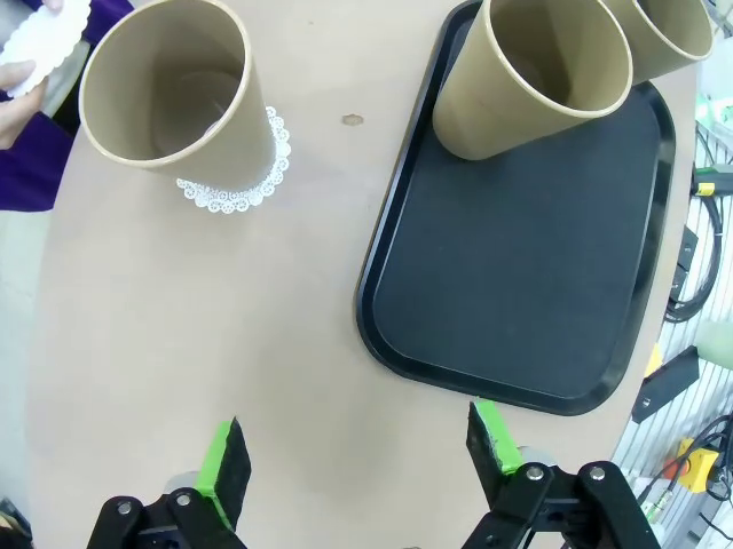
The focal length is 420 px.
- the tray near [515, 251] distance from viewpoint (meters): 0.327
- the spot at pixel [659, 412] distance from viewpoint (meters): 0.512
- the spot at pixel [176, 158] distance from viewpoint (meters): 0.150
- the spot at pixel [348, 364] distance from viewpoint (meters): 0.323
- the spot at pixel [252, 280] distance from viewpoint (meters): 0.313
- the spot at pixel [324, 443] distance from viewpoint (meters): 0.326
